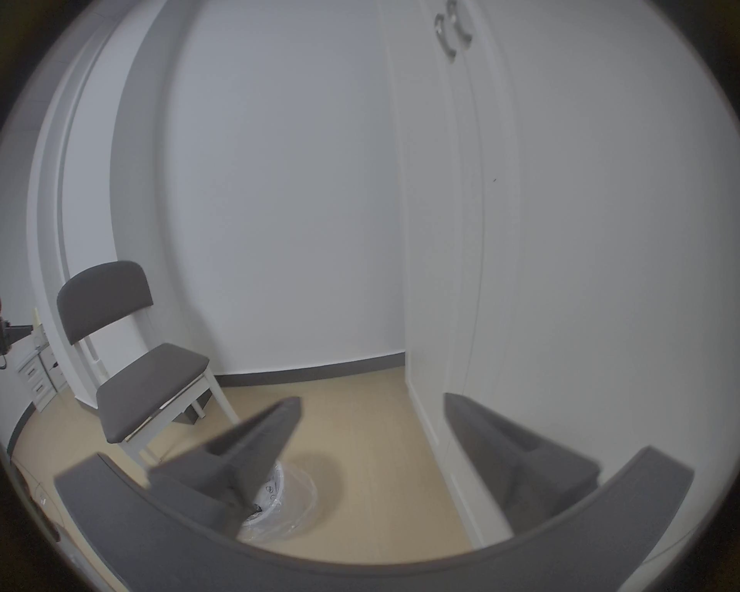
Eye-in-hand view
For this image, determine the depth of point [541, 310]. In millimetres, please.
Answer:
170
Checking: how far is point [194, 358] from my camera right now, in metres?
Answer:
0.473
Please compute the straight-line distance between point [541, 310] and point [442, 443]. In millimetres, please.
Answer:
474
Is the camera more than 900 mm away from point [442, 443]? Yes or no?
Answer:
No.
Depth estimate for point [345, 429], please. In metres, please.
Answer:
0.710
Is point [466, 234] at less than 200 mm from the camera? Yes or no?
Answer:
No.
